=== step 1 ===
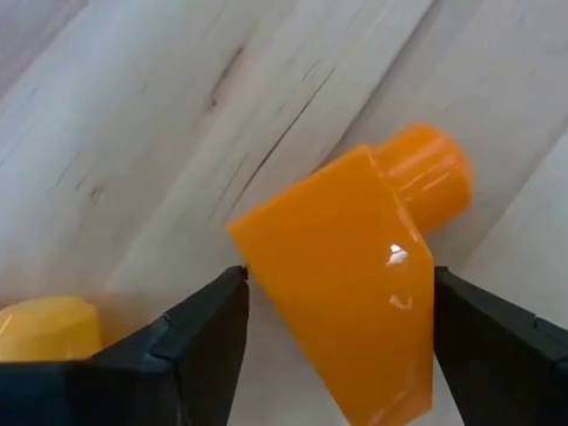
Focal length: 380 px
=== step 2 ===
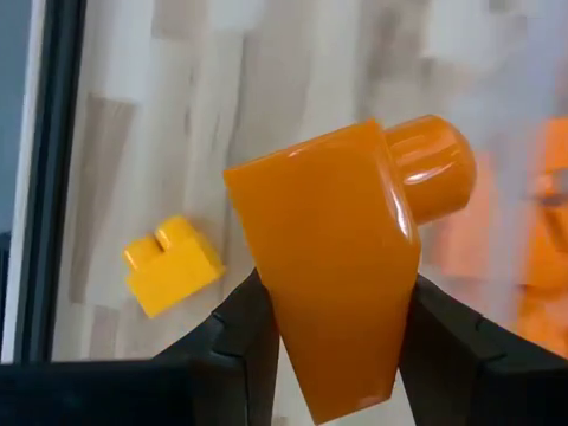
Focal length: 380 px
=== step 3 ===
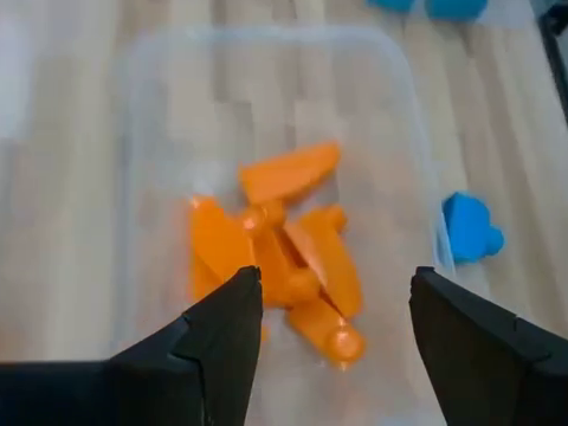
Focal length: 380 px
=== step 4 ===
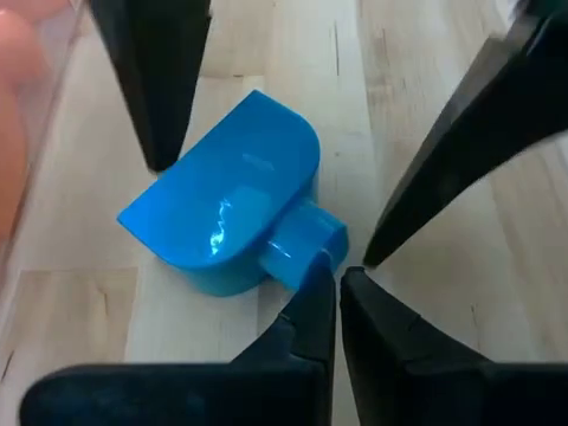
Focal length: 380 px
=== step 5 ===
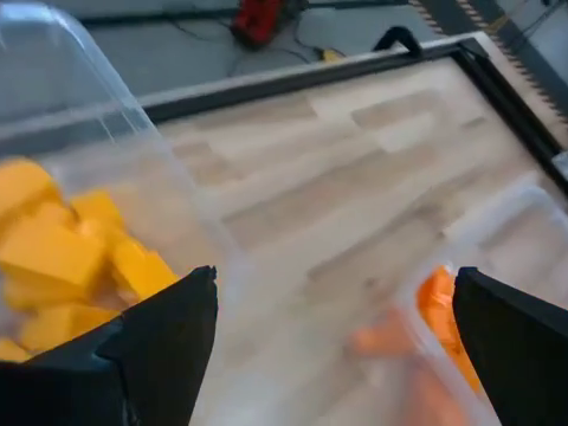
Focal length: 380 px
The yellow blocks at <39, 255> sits 29.2 centimeters from the camera.
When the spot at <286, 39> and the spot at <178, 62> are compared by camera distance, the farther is the spot at <286, 39>.
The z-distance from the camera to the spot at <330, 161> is 51.3 centimeters.
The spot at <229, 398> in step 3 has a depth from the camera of 7.3 centimeters.
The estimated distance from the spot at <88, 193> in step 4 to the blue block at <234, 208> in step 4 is 8.1 centimeters.
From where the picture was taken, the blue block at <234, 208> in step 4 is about 10.5 centimeters away.
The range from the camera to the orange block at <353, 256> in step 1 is 8.7 centimeters.
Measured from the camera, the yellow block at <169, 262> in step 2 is 29.2 centimeters away.
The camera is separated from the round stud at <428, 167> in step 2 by 8.9 centimeters.
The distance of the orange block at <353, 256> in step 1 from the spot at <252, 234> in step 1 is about 2.4 centimeters.
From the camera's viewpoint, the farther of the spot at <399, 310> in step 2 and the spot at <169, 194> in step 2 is the spot at <169, 194> in step 2.
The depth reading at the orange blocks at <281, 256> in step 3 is 31.8 centimeters.
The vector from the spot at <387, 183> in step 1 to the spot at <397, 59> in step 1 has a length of 4.8 centimeters.
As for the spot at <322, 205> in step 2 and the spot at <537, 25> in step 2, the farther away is the spot at <537, 25> in step 2.
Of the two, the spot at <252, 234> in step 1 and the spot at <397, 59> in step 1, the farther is the spot at <397, 59> in step 1.
